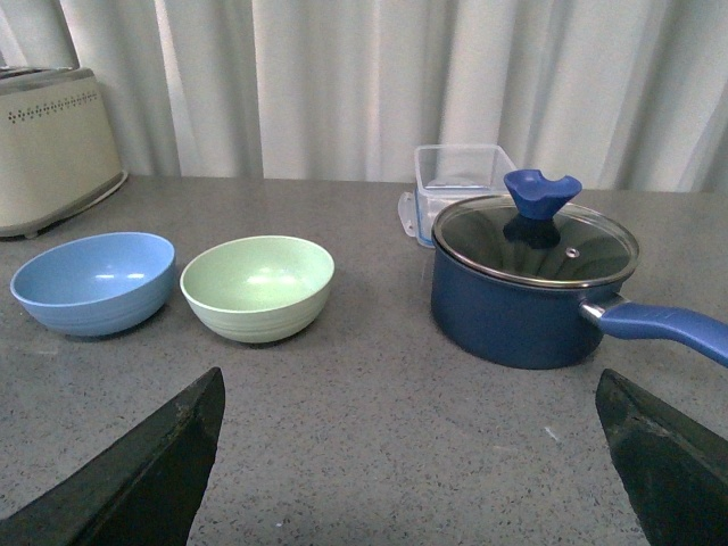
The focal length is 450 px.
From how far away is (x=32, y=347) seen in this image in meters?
0.400

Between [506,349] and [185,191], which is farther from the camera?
[185,191]

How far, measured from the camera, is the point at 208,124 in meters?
0.749

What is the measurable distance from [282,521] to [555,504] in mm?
165

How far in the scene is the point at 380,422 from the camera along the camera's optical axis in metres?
0.327

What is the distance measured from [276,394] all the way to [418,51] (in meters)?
0.543

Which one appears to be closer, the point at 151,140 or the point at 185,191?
the point at 185,191

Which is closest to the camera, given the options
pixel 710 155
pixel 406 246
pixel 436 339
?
pixel 436 339

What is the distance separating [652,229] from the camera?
0.618 m

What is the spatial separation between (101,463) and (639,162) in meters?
0.886

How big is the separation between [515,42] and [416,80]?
15.2cm

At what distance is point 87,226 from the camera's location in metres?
0.618

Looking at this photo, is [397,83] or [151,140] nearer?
[397,83]

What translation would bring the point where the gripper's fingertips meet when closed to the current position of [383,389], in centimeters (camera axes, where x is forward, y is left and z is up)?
(25.6, -0.7, -6.5)

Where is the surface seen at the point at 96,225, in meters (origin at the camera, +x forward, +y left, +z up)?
(0.622, 0.372, 0.073)

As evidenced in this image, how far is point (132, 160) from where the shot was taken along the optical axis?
0.796m

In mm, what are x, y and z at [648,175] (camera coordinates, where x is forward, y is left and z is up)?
(760, -481, 174)

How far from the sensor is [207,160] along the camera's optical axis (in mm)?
785

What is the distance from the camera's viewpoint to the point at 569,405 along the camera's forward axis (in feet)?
1.122

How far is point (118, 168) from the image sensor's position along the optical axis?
742 mm

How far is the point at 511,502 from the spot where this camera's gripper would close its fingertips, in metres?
0.223

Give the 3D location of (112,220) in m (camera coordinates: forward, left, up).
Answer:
(0.637, 0.358, 0.082)

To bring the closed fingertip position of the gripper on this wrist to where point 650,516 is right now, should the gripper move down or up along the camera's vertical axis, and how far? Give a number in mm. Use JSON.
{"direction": "down", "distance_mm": 22}

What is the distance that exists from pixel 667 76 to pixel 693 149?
12.0cm

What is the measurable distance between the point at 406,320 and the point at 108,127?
0.596 metres

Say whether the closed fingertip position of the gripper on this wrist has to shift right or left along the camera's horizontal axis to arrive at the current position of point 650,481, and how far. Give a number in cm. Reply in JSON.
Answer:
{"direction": "right", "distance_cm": 4.5}

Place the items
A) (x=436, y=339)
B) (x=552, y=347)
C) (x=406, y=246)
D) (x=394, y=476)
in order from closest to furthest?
(x=394, y=476) → (x=552, y=347) → (x=436, y=339) → (x=406, y=246)
